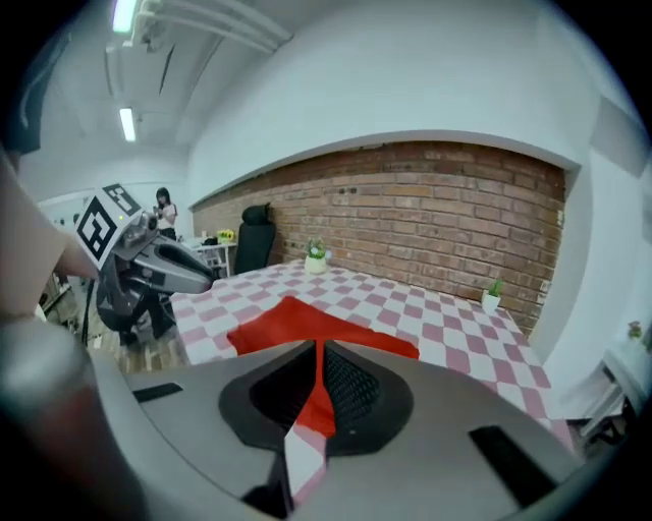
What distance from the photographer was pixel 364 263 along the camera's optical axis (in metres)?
0.832

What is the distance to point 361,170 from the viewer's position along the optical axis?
28.67 inches

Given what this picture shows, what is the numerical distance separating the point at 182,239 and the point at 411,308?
175.45 inches

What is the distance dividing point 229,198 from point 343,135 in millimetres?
1672

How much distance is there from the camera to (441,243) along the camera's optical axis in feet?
1.917

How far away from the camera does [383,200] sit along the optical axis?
27.62 inches

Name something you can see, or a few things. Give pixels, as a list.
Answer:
- green sprig (496, 287)

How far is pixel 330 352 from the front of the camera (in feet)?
0.310

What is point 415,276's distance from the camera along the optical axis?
2.236ft

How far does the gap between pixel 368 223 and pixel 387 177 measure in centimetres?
25.1

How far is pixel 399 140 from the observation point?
0.534 m

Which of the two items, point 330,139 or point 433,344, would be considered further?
point 330,139

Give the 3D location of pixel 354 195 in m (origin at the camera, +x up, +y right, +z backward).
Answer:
(0.383, 0.174, -0.786)

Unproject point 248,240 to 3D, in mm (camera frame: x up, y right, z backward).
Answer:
(219, -632, -1240)

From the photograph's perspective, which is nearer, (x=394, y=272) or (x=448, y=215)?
(x=448, y=215)

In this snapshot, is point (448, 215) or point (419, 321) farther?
point (448, 215)

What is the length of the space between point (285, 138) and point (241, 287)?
0.934 meters

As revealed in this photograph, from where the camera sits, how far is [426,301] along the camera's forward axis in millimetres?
537
